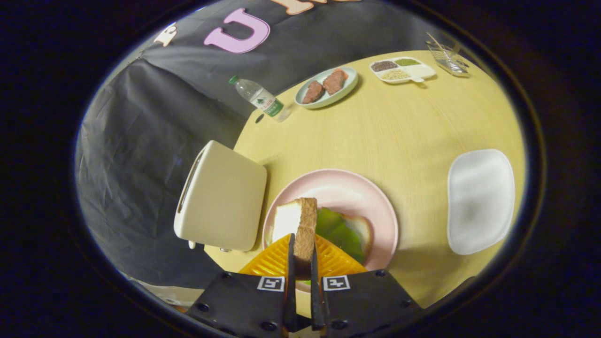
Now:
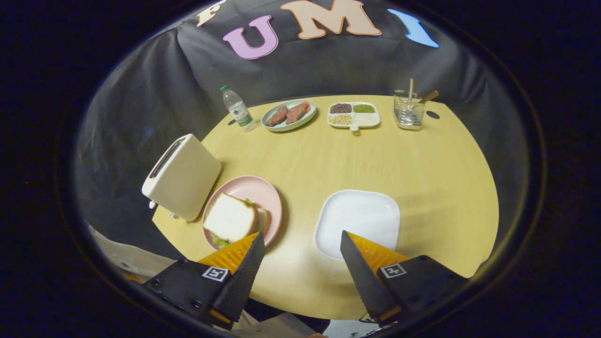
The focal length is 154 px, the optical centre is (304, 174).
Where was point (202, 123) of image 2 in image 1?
[227, 132]
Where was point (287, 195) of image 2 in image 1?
[383, 182]
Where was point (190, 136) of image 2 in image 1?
[212, 143]
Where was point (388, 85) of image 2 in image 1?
[407, 41]
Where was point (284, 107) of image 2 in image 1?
[314, 82]
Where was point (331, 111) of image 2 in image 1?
[375, 69]
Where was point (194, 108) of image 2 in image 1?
[211, 119]
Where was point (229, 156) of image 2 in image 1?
[273, 154]
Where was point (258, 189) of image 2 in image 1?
[333, 186]
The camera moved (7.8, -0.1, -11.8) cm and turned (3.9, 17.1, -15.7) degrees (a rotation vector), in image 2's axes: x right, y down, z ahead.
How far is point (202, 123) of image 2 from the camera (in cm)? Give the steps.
Same point in image 1: (227, 132)
Lens distortion: too large to triangulate
Depth by eye ≈ 79.6 cm
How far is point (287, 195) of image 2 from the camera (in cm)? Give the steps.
Same point in image 1: (383, 182)
Lens distortion: too large to triangulate
Depth by eye ≈ 32.9 cm
